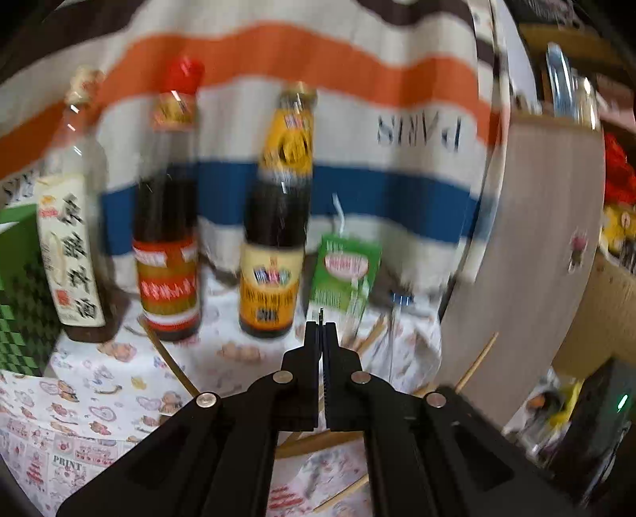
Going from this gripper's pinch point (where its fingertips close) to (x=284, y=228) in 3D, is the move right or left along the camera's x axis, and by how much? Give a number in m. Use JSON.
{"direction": "left", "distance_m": 0.027}

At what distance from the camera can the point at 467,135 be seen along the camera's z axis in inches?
7.23

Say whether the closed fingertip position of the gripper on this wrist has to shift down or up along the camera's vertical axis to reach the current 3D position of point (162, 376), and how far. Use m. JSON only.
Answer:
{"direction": "down", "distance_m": 0.070}

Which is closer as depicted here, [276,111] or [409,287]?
[276,111]

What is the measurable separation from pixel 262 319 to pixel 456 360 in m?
0.312

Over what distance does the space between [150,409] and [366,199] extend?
352 millimetres

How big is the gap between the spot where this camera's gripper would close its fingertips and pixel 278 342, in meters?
0.129

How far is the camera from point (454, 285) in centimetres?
33.9

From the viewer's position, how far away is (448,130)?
0.183 metres

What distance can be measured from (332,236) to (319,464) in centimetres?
28.1

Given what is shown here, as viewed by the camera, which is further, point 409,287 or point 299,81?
point 409,287

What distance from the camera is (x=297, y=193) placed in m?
0.201

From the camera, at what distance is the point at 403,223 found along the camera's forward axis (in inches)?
9.98

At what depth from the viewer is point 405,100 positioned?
22.5cm

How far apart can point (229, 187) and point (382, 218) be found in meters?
0.184

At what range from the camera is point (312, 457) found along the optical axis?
24.2cm

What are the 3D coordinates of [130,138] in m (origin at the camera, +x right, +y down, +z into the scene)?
(-0.159, -0.108, 0.141)

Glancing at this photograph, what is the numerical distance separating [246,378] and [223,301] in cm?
10.6

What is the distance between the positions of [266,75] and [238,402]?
23.2 cm

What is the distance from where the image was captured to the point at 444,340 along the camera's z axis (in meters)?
0.351

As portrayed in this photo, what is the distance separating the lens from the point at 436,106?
0.594ft

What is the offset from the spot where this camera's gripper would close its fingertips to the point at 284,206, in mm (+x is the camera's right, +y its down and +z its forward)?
(-26, -85, 70)

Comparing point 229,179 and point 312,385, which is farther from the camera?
point 229,179

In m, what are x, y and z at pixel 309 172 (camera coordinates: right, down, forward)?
(-0.006, -0.080, 0.200)

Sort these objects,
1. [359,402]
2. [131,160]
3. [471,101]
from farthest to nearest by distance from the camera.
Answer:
[471,101]
[131,160]
[359,402]

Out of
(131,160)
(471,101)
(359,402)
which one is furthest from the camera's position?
(471,101)

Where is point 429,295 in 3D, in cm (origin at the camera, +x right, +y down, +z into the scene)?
(19.1, 5.0, 37.9)
